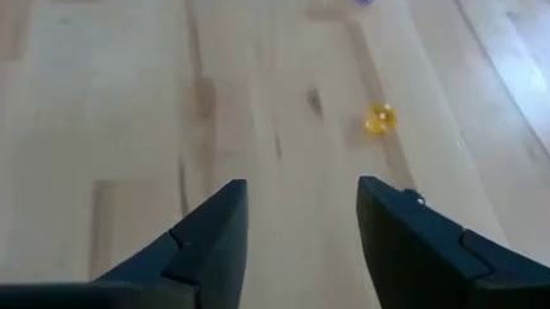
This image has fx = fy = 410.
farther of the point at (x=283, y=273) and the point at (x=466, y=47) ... point at (x=466, y=47)
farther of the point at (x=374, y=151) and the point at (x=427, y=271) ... point at (x=374, y=151)
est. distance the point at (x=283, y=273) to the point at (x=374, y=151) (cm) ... 9.1
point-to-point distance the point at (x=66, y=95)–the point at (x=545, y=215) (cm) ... 28.7
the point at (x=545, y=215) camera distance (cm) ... 24.4
